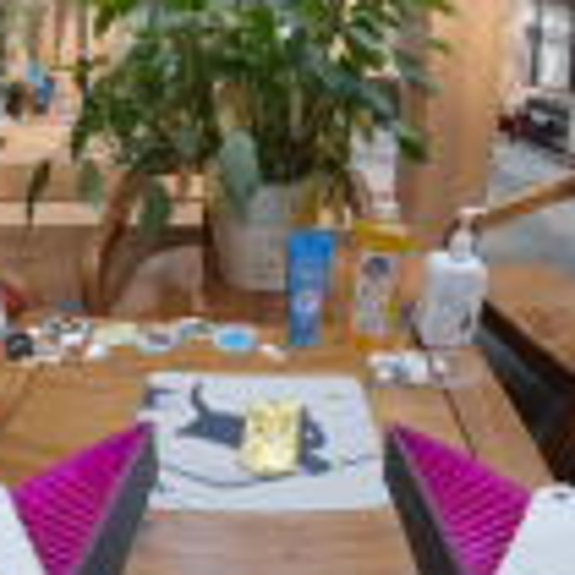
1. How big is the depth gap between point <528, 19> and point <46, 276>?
4.22 m.
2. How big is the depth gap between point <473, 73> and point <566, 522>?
1.40 m.
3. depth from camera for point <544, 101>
6.06 m.
